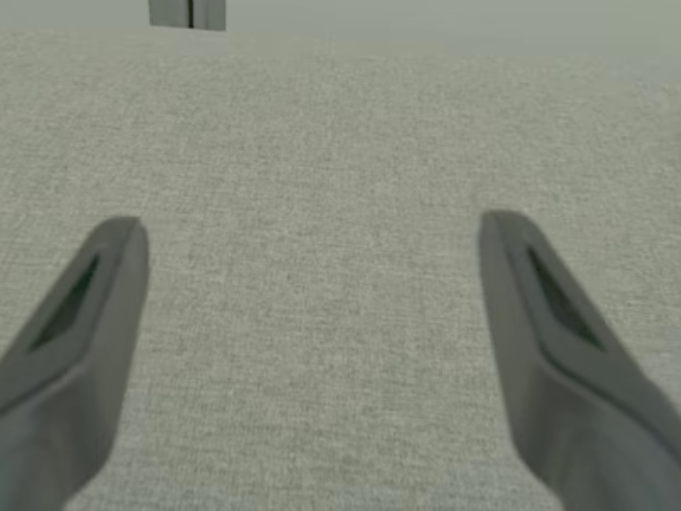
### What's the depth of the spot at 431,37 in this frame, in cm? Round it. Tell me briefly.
The camera is separated from the spot at 431,37 by 79 cm.

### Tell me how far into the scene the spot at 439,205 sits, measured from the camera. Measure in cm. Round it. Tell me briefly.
The range from the camera to the spot at 439,205 is 33 cm.

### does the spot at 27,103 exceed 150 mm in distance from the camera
yes

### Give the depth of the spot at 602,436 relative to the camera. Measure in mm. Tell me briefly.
The spot at 602,436 sits 79 mm from the camera.

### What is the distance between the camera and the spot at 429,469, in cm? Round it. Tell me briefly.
The spot at 429,469 lies at roughly 24 cm from the camera.

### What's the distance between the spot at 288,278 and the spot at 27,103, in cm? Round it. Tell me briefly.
Straight-line distance, the spot at 288,278 to the spot at 27,103: 17 cm.

